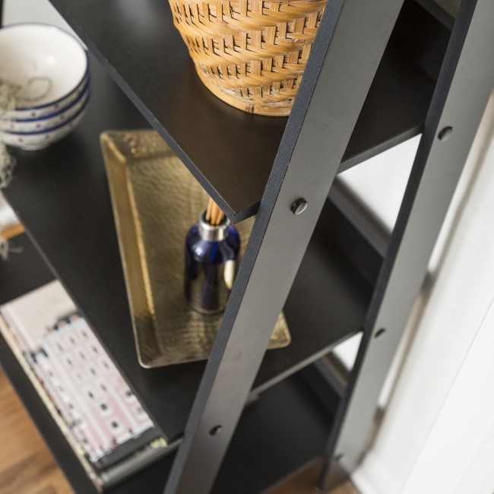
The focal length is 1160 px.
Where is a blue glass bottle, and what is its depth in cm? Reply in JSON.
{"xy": [210, 264], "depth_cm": 133.6}
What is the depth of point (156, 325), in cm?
137.0
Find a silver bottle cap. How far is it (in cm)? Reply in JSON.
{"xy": [212, 229], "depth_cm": 130.2}
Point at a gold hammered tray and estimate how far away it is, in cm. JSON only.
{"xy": [160, 247], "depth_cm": 145.5}
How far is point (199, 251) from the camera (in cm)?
132.8
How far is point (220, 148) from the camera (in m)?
1.105
